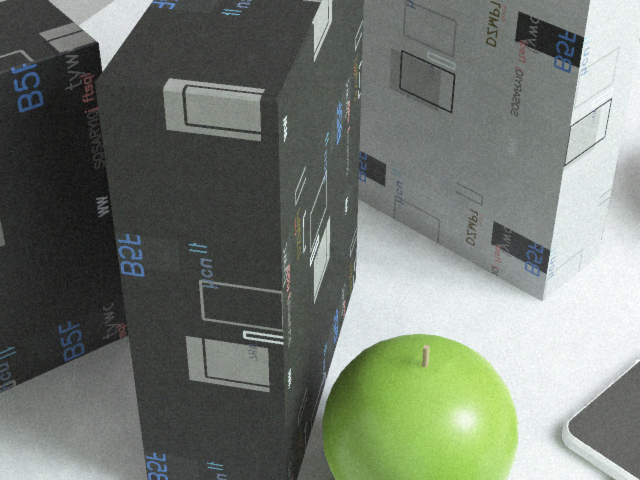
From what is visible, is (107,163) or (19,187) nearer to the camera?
(107,163)

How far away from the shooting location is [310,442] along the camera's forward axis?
544 millimetres

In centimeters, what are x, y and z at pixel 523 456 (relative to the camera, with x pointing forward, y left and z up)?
(53.7, -9.3, -9.9)

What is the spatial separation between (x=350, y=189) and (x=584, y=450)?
16.3cm

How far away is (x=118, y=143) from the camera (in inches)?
15.99

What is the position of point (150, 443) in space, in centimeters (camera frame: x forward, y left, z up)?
(50.1, 7.2, -8.6)

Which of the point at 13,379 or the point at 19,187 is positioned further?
the point at 13,379

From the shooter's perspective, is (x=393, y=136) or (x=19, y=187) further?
(x=393, y=136)

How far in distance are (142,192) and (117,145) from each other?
0.02m

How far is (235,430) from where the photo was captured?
0.48 meters

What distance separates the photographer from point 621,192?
27.50 inches

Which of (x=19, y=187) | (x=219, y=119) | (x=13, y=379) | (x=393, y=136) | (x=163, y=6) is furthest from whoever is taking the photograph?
(x=393, y=136)

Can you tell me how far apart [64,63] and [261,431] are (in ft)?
0.57

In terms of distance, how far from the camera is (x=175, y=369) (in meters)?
0.47

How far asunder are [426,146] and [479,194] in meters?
0.04

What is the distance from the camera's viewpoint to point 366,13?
61.5 centimetres

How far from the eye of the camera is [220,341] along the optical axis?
455 millimetres

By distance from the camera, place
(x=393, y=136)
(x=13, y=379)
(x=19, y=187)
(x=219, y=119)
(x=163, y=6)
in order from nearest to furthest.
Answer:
(x=219, y=119) → (x=163, y=6) → (x=19, y=187) → (x=13, y=379) → (x=393, y=136)

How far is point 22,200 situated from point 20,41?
69mm

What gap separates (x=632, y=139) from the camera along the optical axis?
74.3 cm

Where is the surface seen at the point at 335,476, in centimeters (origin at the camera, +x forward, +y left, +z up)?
(48.8, -0.6, -9.8)

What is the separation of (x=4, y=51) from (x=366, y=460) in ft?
0.74

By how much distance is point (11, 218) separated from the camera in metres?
0.52
